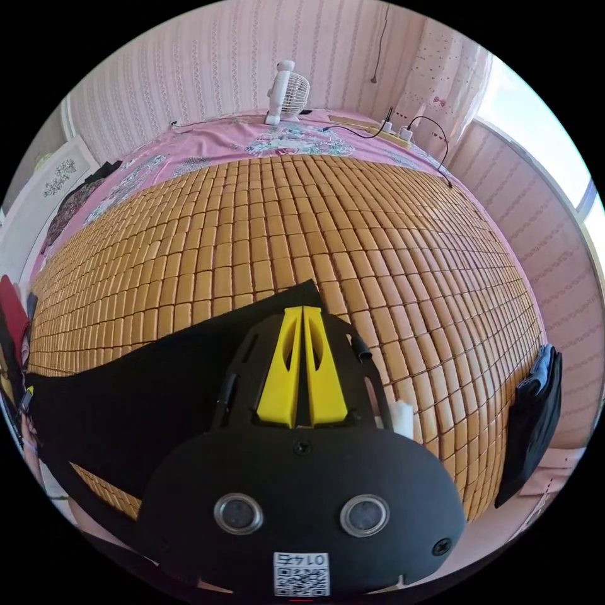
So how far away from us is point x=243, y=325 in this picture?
16.0 cm.
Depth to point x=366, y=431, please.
4.7 cm.
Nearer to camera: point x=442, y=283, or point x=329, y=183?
Point x=442, y=283.
